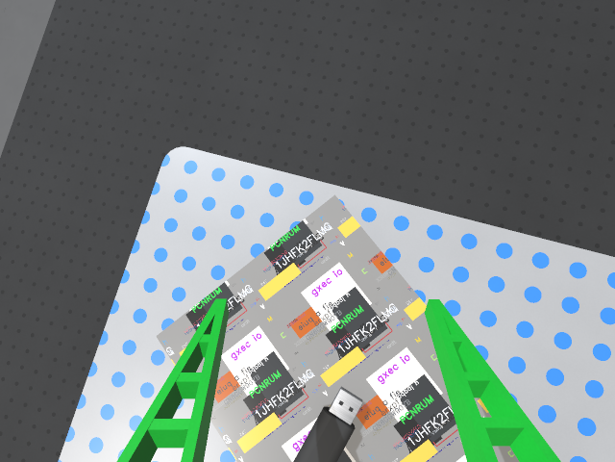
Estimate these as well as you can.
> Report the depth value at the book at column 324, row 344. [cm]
The depth is 20 cm.
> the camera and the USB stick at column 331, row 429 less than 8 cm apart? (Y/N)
N.
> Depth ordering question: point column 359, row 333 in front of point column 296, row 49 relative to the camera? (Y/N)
Y.
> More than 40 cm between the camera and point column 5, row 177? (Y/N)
N.
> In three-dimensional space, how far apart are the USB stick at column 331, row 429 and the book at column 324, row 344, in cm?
approx 4 cm
